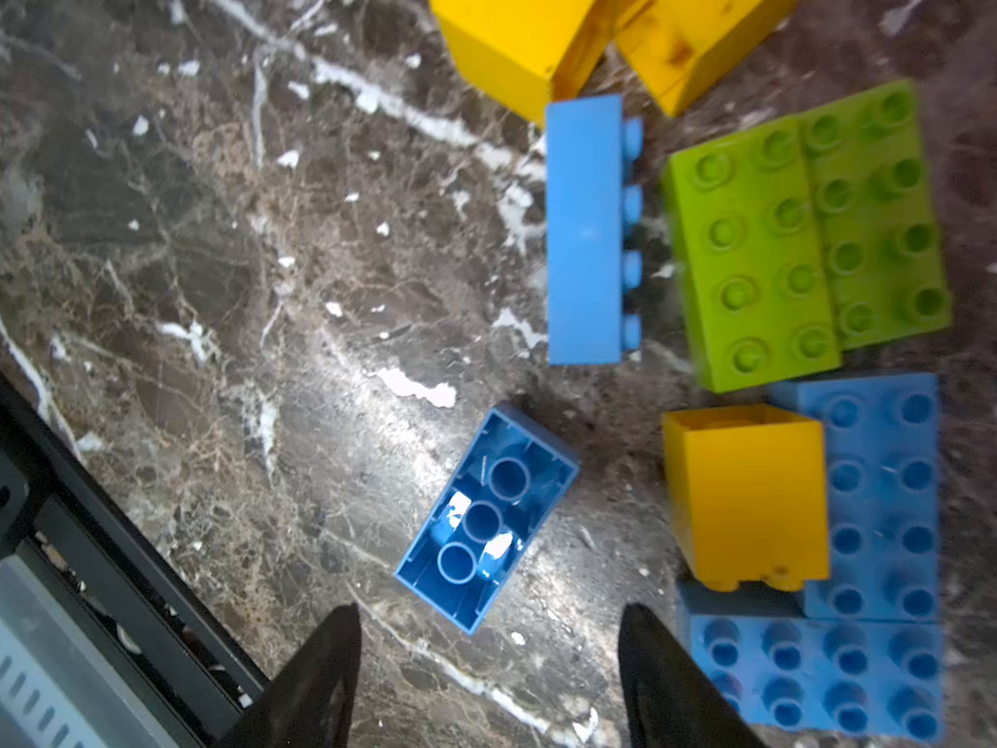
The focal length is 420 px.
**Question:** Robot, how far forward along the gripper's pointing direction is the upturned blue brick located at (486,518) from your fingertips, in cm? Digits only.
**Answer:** 4.0

